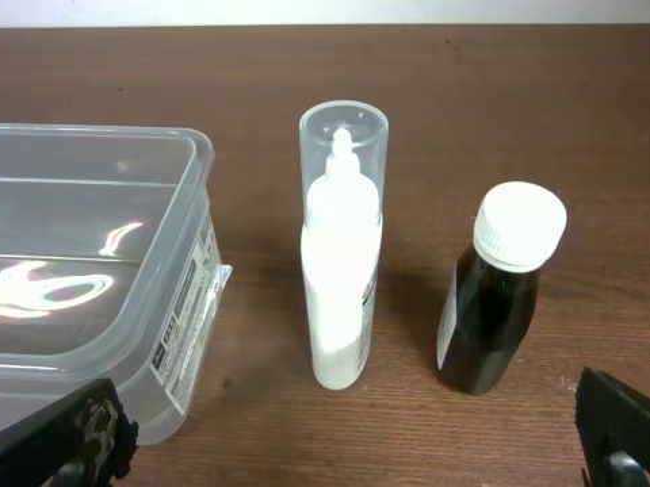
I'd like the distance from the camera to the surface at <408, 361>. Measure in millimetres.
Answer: 239 mm
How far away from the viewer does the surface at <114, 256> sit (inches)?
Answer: 11.5 in
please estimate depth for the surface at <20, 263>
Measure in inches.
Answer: 11.7 in
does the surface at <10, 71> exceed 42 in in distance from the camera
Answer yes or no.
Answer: No
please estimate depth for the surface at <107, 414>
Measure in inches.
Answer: 3.3 in
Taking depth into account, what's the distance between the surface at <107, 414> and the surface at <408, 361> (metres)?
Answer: 0.180 m
